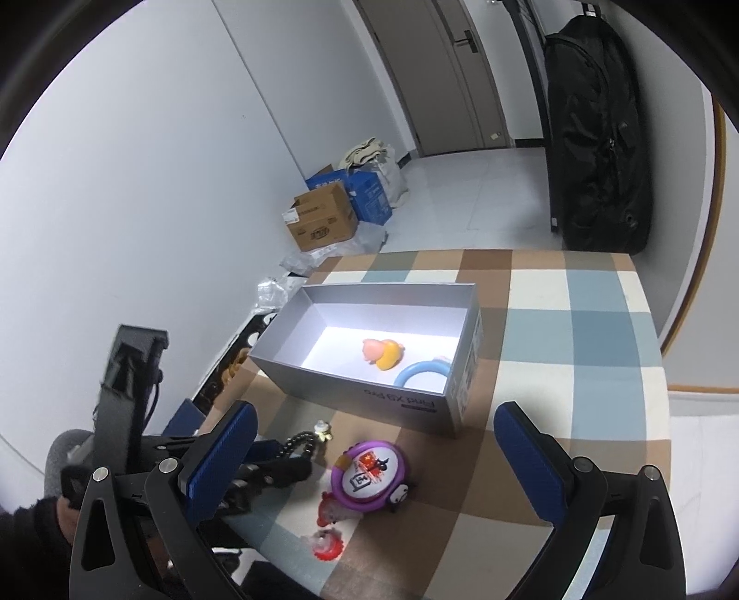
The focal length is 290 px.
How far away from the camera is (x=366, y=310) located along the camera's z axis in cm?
27.6

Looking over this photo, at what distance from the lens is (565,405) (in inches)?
6.56

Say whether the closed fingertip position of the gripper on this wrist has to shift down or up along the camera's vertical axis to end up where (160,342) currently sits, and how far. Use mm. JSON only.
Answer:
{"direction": "up", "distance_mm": 25}

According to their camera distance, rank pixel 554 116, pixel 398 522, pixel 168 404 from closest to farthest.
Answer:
pixel 398 522 → pixel 554 116 → pixel 168 404

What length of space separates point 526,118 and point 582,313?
2325 millimetres

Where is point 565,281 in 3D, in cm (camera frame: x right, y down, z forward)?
(19.3, -4.1, 24.5)

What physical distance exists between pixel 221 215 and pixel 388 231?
79.9 cm

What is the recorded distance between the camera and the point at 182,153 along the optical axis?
732 mm

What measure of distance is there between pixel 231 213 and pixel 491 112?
2068 mm

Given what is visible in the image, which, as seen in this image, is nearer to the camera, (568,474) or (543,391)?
(568,474)

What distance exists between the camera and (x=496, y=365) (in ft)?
0.708

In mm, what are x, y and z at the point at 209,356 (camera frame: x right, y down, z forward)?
(-649, 137, 963)

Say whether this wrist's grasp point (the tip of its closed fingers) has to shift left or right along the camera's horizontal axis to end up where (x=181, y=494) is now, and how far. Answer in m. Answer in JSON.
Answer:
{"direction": "left", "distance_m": 0.053}

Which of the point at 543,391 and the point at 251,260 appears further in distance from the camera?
the point at 251,260

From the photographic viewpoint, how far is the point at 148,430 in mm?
716

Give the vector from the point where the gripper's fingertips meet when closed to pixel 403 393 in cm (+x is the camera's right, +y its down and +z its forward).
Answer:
(1.4, 0.6, 3.2)

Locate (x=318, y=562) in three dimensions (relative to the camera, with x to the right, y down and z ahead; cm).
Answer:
(-4.1, 17.0, 14.3)

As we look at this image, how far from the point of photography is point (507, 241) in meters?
1.013

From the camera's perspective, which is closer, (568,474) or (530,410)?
(568,474)

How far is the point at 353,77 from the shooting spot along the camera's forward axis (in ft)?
4.881

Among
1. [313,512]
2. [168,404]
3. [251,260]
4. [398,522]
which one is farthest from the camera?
[251,260]

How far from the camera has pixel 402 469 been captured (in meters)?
0.167

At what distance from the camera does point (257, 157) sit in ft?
3.368

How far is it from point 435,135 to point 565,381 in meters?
2.528

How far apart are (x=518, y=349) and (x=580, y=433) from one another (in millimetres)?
90

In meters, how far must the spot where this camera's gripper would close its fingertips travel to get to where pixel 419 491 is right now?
0.091

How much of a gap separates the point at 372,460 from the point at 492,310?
17.6 cm
